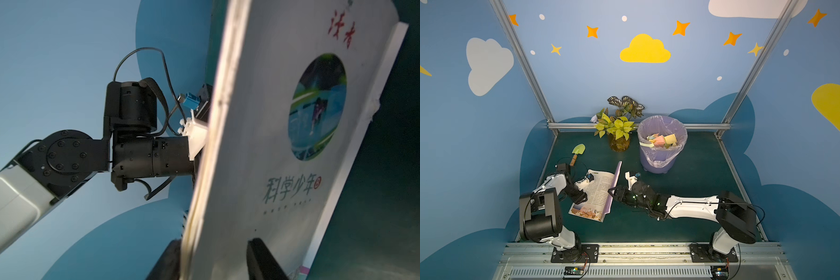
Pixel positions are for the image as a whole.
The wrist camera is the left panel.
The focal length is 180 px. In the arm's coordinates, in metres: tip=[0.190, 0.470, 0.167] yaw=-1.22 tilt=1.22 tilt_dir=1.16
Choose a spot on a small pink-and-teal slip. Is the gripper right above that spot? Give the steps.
Small pink-and-teal slip: pixel (302, 271)
Going straight down, the gripper lands at: (362, 232)
Offset right in the picture ~ -0.069 m
Offset up in the picture ~ -0.051 m
Picture right, in the arm's axes = (cos(yaw), sin(yaw)) = (cos(-1.22), sin(-1.22)) = (0.344, -0.939)
Picture up, in the arm's axes = (-sin(yaw), cos(yaw)) = (0.939, 0.344)
Move = offset right * picture right + offset up * picture up = -0.069 * (0.344, -0.939) + (-0.051) * (0.939, 0.344) = (-0.072, 0.047) m
Goal = tip + move = (0.190, 0.470) + (-0.072, 0.047) = (0.118, 0.517) m
Length of the move = sqrt((-0.072)**2 + 0.047**2) = 0.086 m
Lined up (within 0.02 m)? 0.086 >= 0.02, so no
